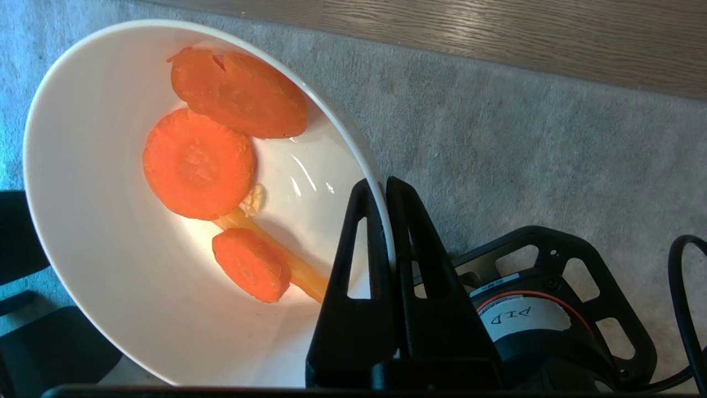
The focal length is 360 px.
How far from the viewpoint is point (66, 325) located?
102.0 cm

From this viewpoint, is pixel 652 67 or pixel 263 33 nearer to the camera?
pixel 652 67

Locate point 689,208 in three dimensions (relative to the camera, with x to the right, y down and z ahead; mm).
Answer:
(631, 16, 665)

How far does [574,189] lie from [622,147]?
0.369ft

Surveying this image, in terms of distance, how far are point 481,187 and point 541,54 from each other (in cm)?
27.7

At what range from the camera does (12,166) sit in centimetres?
105.9

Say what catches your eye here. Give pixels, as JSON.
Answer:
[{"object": "white bowl", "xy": [99, 266]}]

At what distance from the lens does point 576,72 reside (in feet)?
2.176

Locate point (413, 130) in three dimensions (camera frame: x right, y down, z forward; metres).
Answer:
(0.122, -0.148, 0.754)

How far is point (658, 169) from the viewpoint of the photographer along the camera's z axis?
0.664 m

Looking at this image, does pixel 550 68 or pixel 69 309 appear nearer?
pixel 550 68

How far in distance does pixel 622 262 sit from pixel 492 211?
0.894ft

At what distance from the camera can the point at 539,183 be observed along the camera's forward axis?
0.717 meters

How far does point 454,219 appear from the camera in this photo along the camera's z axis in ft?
2.534

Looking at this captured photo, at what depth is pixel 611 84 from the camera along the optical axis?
0.654m

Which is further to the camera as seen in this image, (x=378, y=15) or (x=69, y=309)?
(x=69, y=309)

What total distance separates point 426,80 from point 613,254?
0.517 m

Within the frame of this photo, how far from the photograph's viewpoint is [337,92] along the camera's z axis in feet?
2.538
